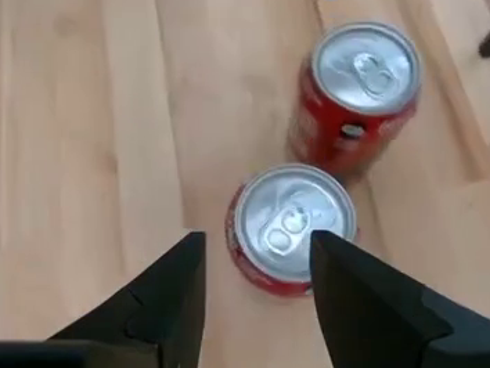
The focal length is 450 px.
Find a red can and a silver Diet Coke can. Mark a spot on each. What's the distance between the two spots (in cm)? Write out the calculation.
Red can: at (360, 71), depth ~ 22.7 cm
Silver Diet Coke can: at (294, 202), depth ~ 20.6 cm
Offset across the image ~ 7.4 cm
Depth offset = 22.7 - 20.6 = 2.1 cm
Straight-line distance = sqrt(offset across the image**2 + depth offset**2) = sqrt(7.4**2 + 2.1**2) = 7.7 cm
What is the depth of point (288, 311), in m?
0.307
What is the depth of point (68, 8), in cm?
40.2
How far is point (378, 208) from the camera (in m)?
0.326
